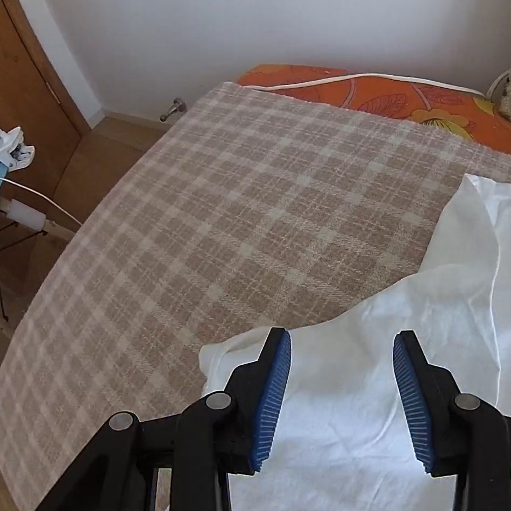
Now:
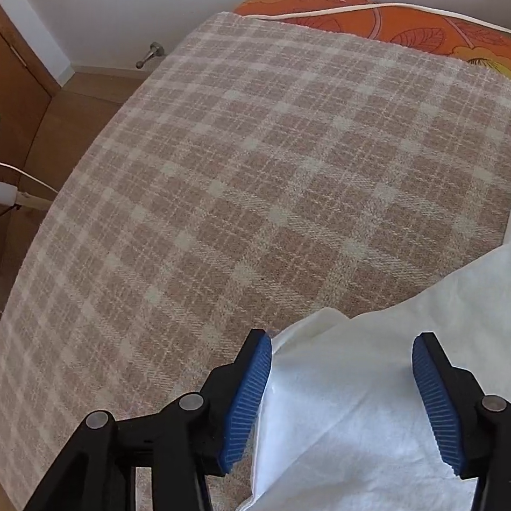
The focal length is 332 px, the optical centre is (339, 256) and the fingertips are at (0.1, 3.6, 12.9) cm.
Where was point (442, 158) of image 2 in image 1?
[378, 207]
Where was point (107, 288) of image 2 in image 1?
[115, 298]
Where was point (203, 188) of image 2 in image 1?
[194, 228]
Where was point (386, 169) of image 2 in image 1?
[330, 216]
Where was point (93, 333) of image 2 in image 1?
[100, 330]
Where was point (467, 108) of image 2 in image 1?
[409, 164]
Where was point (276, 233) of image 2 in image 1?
[241, 263]
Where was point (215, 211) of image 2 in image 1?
[201, 245]
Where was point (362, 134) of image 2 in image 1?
[317, 189]
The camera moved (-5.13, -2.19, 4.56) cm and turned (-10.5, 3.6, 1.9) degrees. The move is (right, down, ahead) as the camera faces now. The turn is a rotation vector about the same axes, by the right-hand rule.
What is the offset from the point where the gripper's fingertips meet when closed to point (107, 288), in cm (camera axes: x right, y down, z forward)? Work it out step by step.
Match in image 1: (115, 298)
Lens distortion: too large to triangulate
Depth: about 18.3 cm
Right of the camera: about -15.6 cm
Down from the camera: about 2.2 cm
From the fingertips = (right, down, depth) - fingertips = (-15.6, 2.2, 18.3) - (0.1, 3.6, 12.9) = (-15.7, -1.4, 5.4) cm
Is that point where the fingertips would close? no
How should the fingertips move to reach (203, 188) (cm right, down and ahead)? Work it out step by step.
Match in image 1: (194, 228)
Lens distortion: large, but it has little effect on this depth
With the camera's turn undone = (194, 228) rotated by (10.5, -3.6, -1.9) degrees = (161, 169)
Disparity in x = 161 - 203 = -42 px
Pixels from centre = 161 - 339 = -178 px
Depth = (focal length * move right - pixels from centre * move ahead) / disparity = (332 * (-5.13) - (-178) * 4.56) / (-42) = (-1703.16 - (-811.68)) / (-42) = -891.48 / (-42) = 21.2 cm
Right of the camera: about -9.3 cm
Down from the camera: about -4.6 cm
From the fingertips = (right, down, depth) - fingertips = (-9.3, -4.6, 21.2) - (0.1, 3.6, 12.9) = (-9.4, -8.2, 8.3) cm
Is that point where the fingertips would close? no
